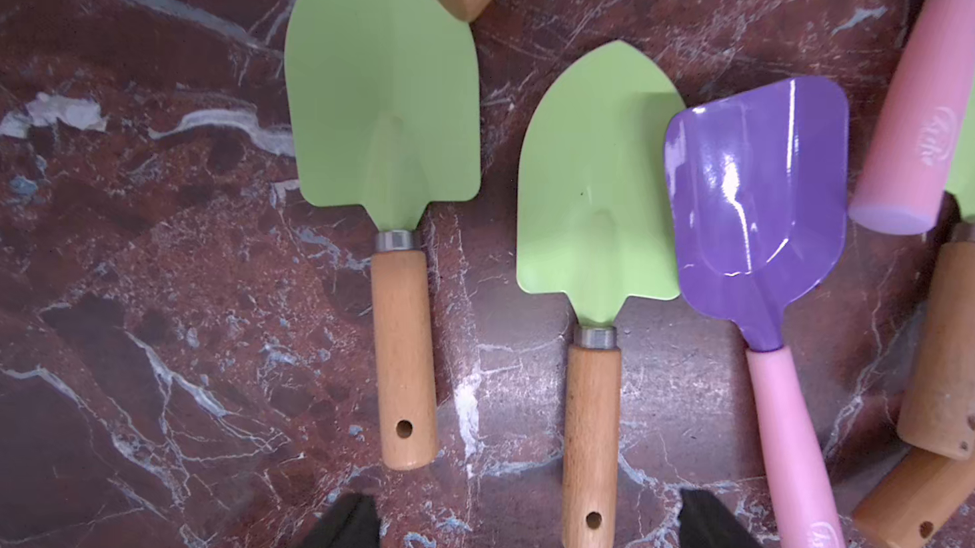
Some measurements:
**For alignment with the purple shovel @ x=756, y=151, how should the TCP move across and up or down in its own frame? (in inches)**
It's 3.5 in right and 1.8 in up in the gripper's frame.

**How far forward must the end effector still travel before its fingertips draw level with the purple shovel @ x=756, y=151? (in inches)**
4.2 in in the pointing direction.

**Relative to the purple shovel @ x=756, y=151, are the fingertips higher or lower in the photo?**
The fingertips are lower in the photo.

